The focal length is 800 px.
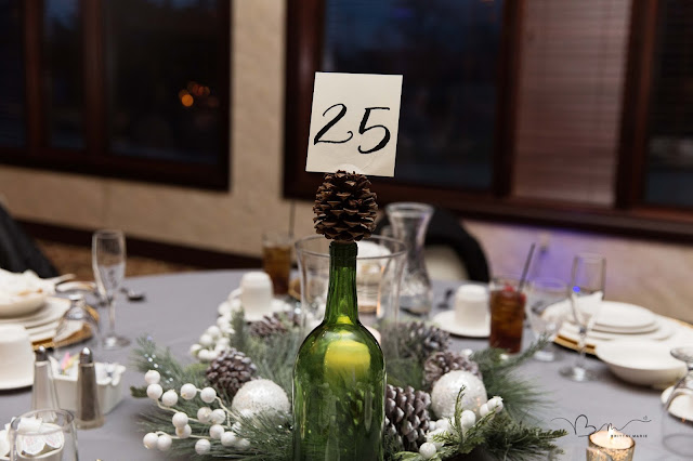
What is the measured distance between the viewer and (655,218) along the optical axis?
3557mm

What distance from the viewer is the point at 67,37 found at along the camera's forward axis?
5.39 metres

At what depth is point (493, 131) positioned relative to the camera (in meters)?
4.03

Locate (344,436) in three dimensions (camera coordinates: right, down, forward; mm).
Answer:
(-2, 219, 850)

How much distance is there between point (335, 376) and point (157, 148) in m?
4.61

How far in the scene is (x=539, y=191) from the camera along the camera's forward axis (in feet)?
12.9

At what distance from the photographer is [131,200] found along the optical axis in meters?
5.05

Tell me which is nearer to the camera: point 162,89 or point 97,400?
point 97,400

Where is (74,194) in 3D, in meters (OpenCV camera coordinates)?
(-1.81, -0.24, 5.32)

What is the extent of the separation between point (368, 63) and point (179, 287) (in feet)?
9.14

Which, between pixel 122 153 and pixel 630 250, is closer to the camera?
pixel 630 250

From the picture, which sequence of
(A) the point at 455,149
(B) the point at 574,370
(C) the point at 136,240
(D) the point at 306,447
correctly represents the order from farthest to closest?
(C) the point at 136,240 → (A) the point at 455,149 → (B) the point at 574,370 → (D) the point at 306,447

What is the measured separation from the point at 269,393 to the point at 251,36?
11.9 ft

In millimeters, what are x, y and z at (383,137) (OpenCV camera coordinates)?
(40, -99, 856)

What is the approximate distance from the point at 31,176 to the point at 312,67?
2.33 meters

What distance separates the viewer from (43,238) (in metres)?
5.51

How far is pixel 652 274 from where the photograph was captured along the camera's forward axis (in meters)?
3.58

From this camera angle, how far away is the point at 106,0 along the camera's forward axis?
5.11 metres

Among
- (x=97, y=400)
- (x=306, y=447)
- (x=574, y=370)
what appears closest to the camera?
(x=306, y=447)

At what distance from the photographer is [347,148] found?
863 millimetres

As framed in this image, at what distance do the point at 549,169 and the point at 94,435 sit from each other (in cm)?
315

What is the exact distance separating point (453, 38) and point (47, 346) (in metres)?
3.16

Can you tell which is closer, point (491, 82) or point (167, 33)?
point (491, 82)
